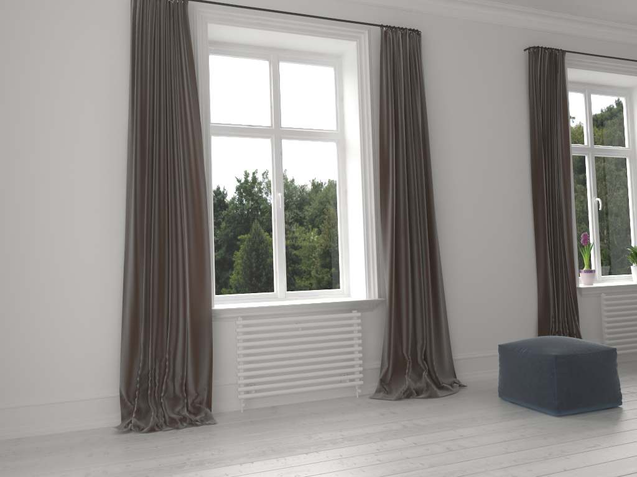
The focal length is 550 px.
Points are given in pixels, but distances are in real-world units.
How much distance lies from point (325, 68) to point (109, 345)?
8.62 feet

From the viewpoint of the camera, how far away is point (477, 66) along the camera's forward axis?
449cm

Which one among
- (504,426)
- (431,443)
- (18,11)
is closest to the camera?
(431,443)

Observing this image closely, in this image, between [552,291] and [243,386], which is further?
[552,291]

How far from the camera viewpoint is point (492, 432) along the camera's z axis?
2982 millimetres

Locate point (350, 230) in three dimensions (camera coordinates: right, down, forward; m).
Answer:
(0.25, -0.07, 4.30)

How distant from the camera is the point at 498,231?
4.47m

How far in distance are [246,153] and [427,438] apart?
237 centimetres

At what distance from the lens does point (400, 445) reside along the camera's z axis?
9.25 ft

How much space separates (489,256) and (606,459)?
6.86 ft

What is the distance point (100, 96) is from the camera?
136 inches

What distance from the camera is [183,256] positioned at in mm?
3424

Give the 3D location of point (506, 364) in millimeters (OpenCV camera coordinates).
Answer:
(1209, 809, 3543)

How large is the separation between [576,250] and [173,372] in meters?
3.49

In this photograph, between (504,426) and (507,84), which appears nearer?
(504,426)

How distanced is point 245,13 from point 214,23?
23 cm

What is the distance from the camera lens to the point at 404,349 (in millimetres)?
3956

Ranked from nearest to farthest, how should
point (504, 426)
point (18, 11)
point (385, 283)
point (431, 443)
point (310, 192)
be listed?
point (431, 443) → point (504, 426) → point (18, 11) → point (385, 283) → point (310, 192)

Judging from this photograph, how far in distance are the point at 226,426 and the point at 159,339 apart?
664mm

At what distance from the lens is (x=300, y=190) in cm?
427

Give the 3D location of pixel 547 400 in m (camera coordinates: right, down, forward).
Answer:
(1.35, 0.96, 3.25)

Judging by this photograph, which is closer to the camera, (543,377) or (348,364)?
(543,377)

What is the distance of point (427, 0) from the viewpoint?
432cm
